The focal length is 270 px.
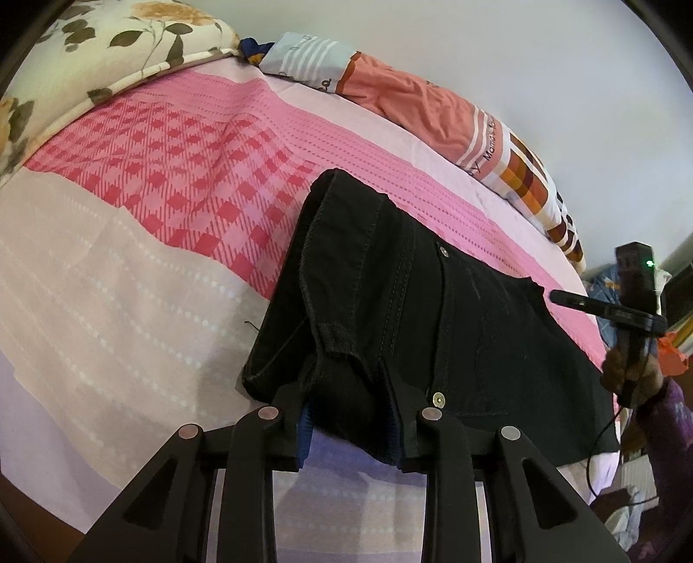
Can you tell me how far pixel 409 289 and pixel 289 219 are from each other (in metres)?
0.10

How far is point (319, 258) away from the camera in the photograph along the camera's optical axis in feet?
0.44

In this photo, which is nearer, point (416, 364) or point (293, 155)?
point (416, 364)

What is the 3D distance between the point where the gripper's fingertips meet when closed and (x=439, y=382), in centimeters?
5.9

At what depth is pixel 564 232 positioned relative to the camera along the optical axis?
1.869 feet

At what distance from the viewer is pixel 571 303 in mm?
244

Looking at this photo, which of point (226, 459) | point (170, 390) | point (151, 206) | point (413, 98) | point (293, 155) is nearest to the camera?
point (226, 459)

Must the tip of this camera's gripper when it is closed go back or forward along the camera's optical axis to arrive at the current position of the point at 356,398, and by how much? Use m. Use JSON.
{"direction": "back", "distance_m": 0.028}

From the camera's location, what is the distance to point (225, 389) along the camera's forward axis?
11.3 cm

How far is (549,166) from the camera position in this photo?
21.69 inches

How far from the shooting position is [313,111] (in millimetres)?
323

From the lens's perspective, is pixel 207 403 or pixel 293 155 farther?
pixel 293 155

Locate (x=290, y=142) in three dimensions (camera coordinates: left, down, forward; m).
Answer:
(0.060, -0.162, 0.250)

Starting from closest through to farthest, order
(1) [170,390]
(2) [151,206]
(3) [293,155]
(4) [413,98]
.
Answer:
(1) [170,390]
(2) [151,206]
(3) [293,155]
(4) [413,98]

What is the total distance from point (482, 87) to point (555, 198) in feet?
1.17

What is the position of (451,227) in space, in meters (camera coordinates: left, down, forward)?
(-0.128, -0.082, 0.303)

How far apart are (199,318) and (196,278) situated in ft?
0.08

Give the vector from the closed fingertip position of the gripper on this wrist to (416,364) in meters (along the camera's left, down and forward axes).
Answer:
(-0.040, 0.005, 0.014)

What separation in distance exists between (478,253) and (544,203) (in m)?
0.42

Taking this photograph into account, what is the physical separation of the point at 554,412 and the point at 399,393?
0.768ft

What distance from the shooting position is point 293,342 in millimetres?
125

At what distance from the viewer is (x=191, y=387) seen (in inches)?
4.14

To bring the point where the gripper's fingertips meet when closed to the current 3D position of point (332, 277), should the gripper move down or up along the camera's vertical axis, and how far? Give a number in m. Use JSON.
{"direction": "up", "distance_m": 0.043}

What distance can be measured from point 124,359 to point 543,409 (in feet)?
1.05

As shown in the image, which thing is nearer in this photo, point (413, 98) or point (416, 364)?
point (416, 364)

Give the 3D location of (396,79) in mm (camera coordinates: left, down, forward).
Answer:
(-93, -400, 377)

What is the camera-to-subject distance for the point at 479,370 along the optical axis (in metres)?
0.17
